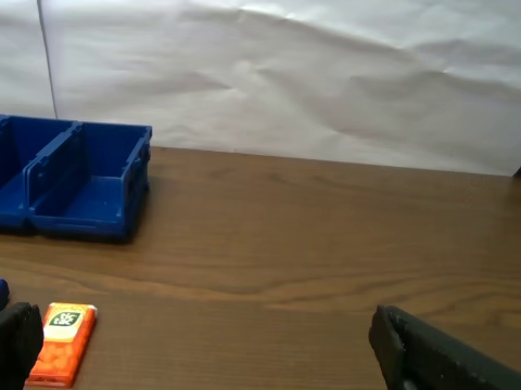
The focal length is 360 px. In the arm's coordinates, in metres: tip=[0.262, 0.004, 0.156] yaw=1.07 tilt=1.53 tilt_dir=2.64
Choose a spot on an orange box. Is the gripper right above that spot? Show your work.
Orange box: at (71, 317)
Where the gripper would land: below the image
Gap right in the image ≈ -0.099 m
Gap up in the image ≈ 0.112 m
Image right, in the arm's axes = (cos(yaw), sin(yaw)) = (cos(1.07), sin(1.07)) = (0.480, 0.877)
Image up, in the arm's axes = (-sin(yaw), cos(yaw)) = (-0.877, 0.480)
Move = gap right · image right + gap up · image up = -0.099 · (0.480, 0.877) + 0.112 · (-0.877, 0.480) = (-0.146, -0.033) m
New position = tip + move = (0.262, 0.004) + (-0.146, -0.033) = (0.116, -0.029) m
Distance to move = √((-0.146)² + (-0.033)²) = 0.150 m
Lined up (within 0.02 m)? 0.150 ≥ 0.02, so no
